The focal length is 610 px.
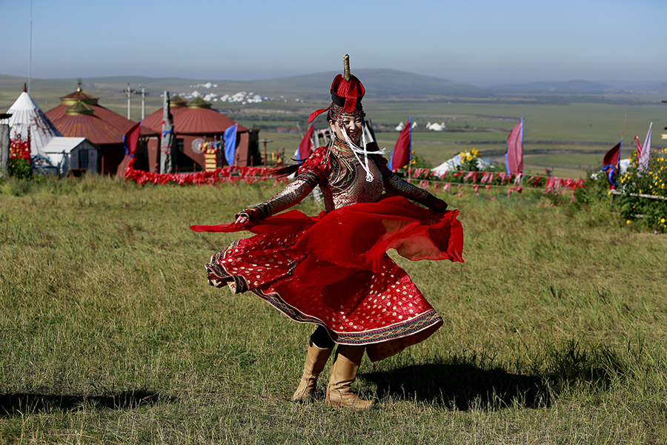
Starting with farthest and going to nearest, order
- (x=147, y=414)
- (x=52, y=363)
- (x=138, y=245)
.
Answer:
(x=138, y=245) > (x=52, y=363) > (x=147, y=414)

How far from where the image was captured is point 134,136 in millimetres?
21344

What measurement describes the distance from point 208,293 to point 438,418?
11.8ft

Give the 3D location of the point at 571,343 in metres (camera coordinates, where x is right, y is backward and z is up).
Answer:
(2.12, -5.42, -1.07)

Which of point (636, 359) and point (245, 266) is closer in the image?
point (245, 266)

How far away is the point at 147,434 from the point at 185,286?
3.63 meters

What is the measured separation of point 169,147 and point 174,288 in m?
16.1

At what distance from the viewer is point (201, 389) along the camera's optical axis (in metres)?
4.23

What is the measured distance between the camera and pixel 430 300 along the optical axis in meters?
6.97

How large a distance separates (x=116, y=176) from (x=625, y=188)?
13.7 meters

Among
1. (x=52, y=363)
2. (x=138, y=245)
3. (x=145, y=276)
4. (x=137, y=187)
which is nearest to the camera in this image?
(x=52, y=363)

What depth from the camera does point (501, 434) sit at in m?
3.68

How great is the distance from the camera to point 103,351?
4863 mm

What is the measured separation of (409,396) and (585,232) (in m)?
7.99

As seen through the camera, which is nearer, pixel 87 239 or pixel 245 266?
pixel 245 266

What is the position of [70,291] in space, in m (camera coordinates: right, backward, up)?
(-2.76, -6.41, -0.73)

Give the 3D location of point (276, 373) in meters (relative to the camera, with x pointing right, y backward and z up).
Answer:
(-0.44, -4.68, -1.16)

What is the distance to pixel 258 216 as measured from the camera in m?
3.83

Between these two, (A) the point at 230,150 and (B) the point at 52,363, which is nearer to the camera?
(B) the point at 52,363

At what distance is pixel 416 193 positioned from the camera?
4.54m

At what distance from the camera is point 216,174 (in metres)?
18.8

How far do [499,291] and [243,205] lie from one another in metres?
8.22

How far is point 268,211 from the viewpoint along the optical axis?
3893 mm
